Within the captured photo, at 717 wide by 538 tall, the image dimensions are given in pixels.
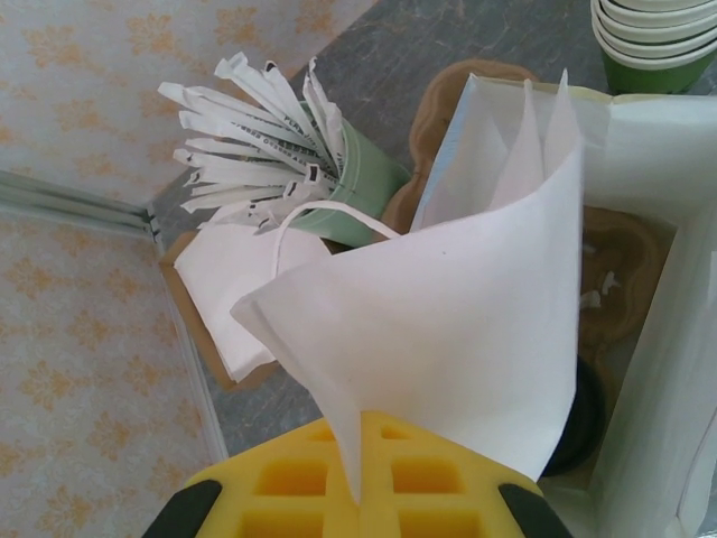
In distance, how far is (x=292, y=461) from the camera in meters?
0.071

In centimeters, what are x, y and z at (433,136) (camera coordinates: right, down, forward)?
(7.2, -12.0, 39.6)

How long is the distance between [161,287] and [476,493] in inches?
29.08

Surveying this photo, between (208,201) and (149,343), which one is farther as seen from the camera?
(149,343)

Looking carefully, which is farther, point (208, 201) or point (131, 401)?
point (131, 401)

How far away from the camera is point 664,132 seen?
166 mm

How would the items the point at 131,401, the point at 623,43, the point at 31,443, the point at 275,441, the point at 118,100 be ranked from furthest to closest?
the point at 131,401 > the point at 118,100 > the point at 31,443 > the point at 623,43 > the point at 275,441

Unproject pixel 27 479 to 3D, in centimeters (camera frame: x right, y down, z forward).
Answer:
(-33.3, 21.4, 44.7)

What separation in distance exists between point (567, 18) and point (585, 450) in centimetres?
39.4

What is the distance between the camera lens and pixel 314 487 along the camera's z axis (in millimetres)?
72

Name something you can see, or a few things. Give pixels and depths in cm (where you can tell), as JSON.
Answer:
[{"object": "brown cup carrier", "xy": [622, 269], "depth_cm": 35.7}, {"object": "open paper bag", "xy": [661, 370]}, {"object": "white paper napkin", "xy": [448, 336]}]

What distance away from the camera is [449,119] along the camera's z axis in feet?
1.314

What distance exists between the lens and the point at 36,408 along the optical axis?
485 mm

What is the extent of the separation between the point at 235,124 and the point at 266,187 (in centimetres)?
5.7

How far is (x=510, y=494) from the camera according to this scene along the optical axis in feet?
0.197

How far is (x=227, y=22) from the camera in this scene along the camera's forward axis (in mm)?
494

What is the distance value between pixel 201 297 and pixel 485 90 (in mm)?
473

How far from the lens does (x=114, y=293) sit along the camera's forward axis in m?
0.643
